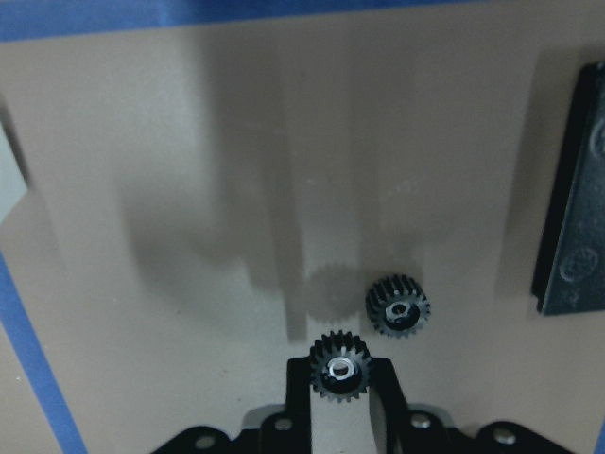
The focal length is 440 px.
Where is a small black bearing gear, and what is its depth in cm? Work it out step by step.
Position in the image: (341, 359)
Opposite edges: (340, 331), (340, 400)
Span in the image = 400 - 331 = 69 px
Real span ~ 2.3 cm
Depth = focal length * real span / span in the image = 440 * 2.3 / 69 = 14.7 cm
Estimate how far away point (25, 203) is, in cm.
13.7
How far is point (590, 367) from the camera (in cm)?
19.1
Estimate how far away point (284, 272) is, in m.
0.16
